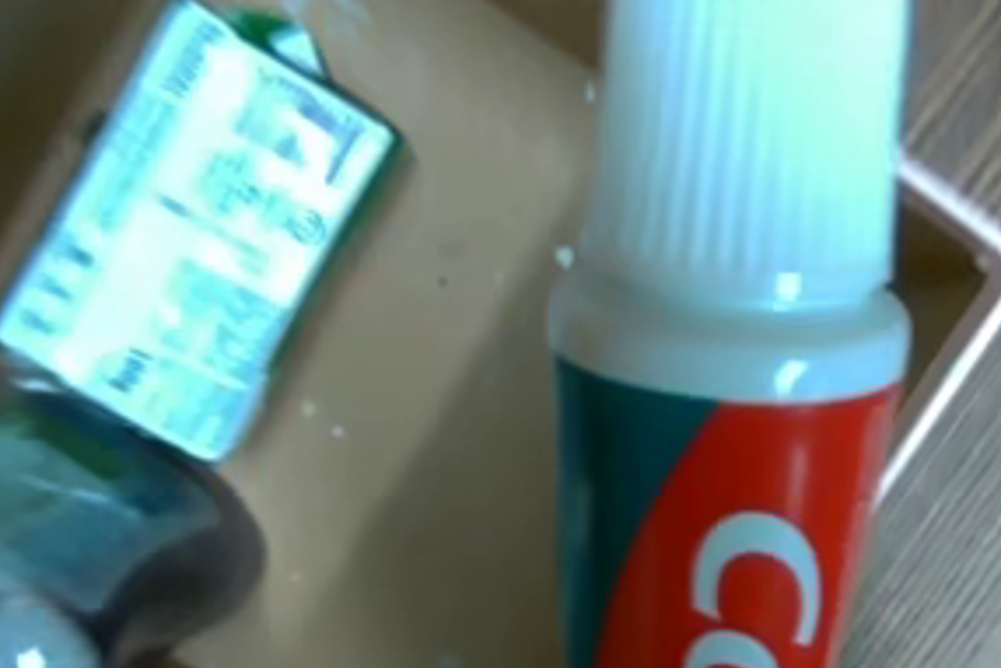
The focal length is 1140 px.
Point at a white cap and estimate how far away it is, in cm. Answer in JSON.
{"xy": [757, 33], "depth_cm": 6.1}
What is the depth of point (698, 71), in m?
0.062
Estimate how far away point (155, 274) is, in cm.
24.6
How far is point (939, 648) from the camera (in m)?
0.300
